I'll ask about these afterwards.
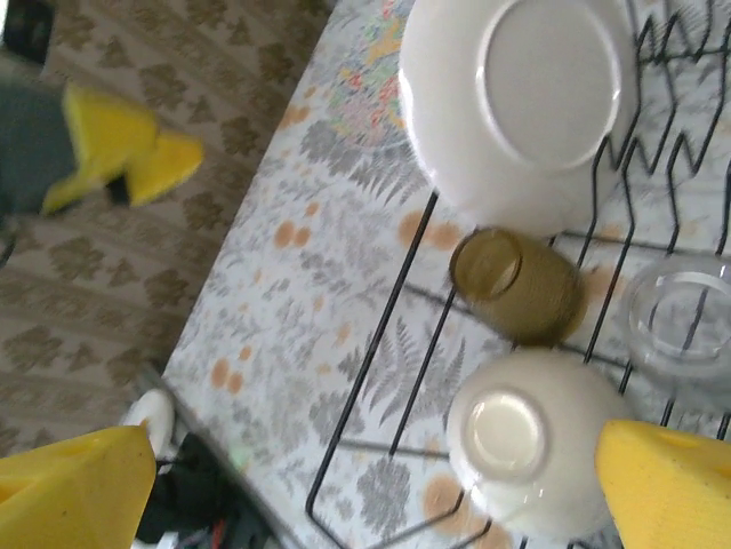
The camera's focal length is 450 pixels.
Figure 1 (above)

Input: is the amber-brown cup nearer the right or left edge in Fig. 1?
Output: Right.
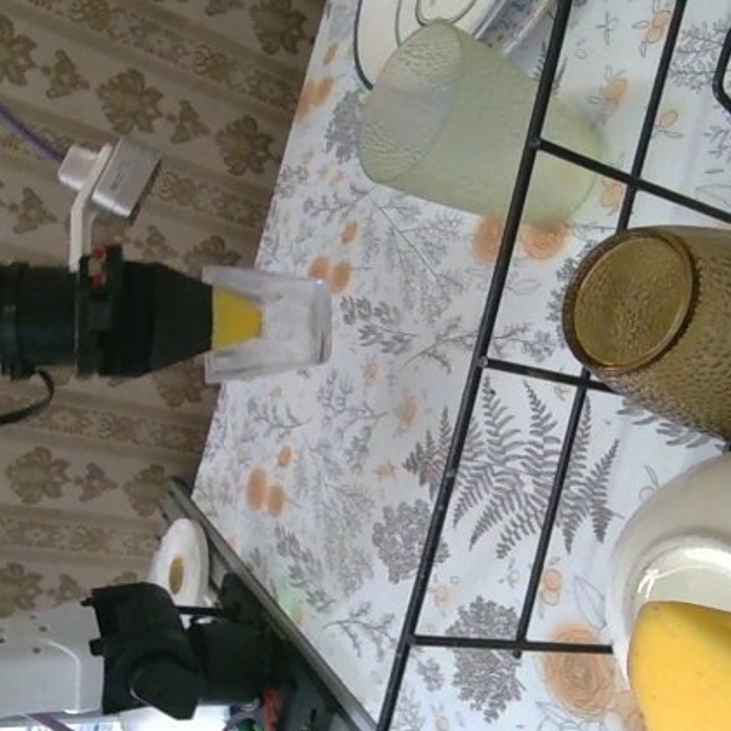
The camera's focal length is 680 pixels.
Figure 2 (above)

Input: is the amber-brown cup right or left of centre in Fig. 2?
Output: Right.
